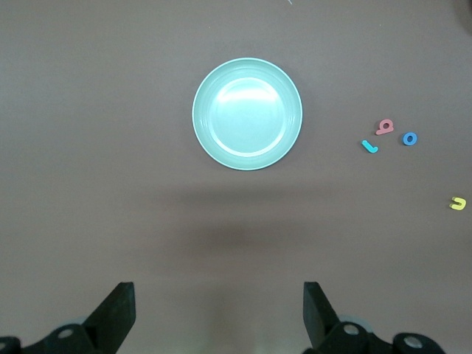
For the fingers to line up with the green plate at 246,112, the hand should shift 2.5 cm to the right.
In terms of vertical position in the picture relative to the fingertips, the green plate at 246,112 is further up.
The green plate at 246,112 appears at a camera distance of 52.9 cm.
